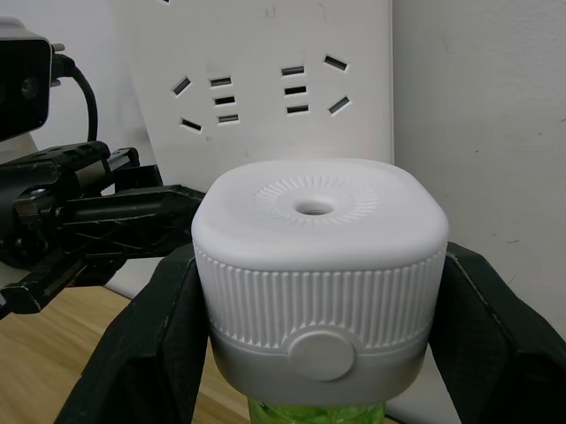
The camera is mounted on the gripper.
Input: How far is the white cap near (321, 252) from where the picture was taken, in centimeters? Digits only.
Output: 6.3
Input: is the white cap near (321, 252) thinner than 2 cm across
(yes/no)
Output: No
